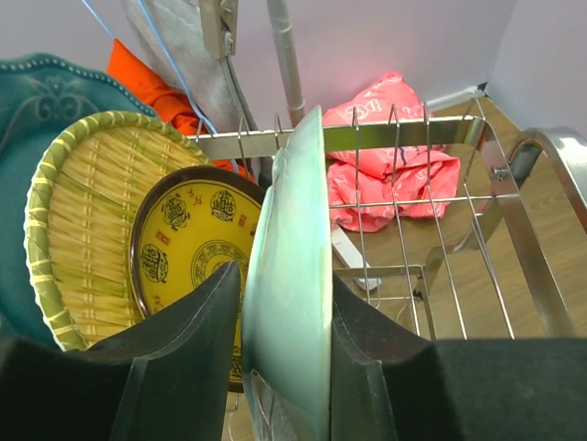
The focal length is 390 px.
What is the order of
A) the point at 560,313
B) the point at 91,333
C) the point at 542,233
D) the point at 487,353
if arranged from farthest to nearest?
the point at 542,233 > the point at 560,313 > the point at 91,333 > the point at 487,353

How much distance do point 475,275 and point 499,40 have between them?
526mm

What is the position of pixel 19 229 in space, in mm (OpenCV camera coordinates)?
(-129, 4, 181)

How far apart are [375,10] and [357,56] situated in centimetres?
8.3

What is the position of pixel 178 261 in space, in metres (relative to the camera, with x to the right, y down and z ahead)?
(-0.071, 0.025, 0.240)

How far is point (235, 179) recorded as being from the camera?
28.9 cm

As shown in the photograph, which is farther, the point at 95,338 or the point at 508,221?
the point at 508,221

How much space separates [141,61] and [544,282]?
1.506 feet

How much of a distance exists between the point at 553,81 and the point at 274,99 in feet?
1.764

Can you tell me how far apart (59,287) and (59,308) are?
0.037 ft

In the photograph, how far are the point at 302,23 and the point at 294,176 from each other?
1.967 ft

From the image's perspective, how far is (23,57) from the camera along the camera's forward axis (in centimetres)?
19.5

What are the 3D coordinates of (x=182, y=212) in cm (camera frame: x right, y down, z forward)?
(-7.3, -0.5, 25.6)

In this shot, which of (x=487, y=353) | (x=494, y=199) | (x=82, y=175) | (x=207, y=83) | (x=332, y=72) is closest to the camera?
(x=487, y=353)

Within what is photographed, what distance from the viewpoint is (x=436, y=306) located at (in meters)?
0.605

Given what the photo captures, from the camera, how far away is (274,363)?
109 millimetres

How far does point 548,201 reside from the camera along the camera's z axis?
2.274 ft

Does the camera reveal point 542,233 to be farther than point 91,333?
Yes

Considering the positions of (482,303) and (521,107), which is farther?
(521,107)

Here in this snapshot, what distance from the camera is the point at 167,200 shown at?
24.4cm

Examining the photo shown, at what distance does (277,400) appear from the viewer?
0.112m

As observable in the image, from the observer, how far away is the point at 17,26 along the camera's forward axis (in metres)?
0.511

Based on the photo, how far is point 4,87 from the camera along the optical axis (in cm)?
18.3
